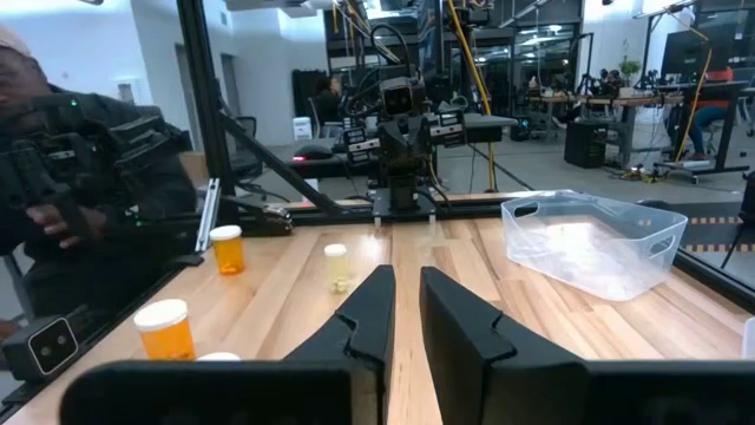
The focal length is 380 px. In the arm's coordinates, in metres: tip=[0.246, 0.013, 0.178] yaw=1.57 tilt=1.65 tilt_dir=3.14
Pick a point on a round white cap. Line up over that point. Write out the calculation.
Round white cap: at (334, 249)
Spot straight below the gripper: below the image
Error right in the image ~ -0.071 m
Error up in the image ~ 0.365 m
Image right, in the arm's axes = (cos(yaw), sin(yaw)) = (cos(1.57), sin(1.57)) = (0.001, 1.000)
Image up, in the arm's axes = (-sin(yaw), cos(yaw)) = (-1.000, 0.001)
Move = error right * image right + error up * image up = -0.071 * (0.001, 1.000) + 0.365 * (-1.000, 0.001) = (-0.365, -0.071) m
Target = tip + move = (0.246, 0.013) + (-0.365, -0.071) = (-0.119, -0.058) m
Length of the move = sqrt((-0.365)**2 + (-0.071)**2) = 0.372 m
Already lined up (within 0.02 m)? 0.372 >= 0.02, so no
